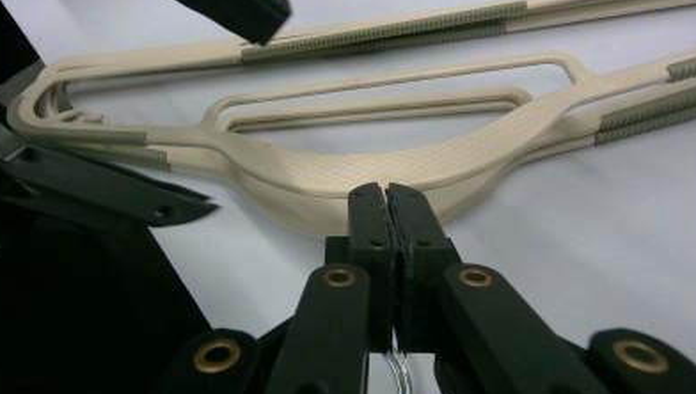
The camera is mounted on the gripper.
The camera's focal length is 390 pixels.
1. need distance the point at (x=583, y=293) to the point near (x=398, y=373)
7.3 centimeters
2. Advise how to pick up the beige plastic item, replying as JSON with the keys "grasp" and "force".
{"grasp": "close the jaws across one of its slim bars", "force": "gentle"}
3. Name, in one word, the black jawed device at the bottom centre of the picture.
Gripper
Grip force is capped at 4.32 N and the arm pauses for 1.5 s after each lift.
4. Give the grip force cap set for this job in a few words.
4.32 N
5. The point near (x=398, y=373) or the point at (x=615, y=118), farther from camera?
the point at (x=615, y=118)
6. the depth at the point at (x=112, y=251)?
18.7 centimeters
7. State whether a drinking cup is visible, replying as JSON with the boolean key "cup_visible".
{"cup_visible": false}
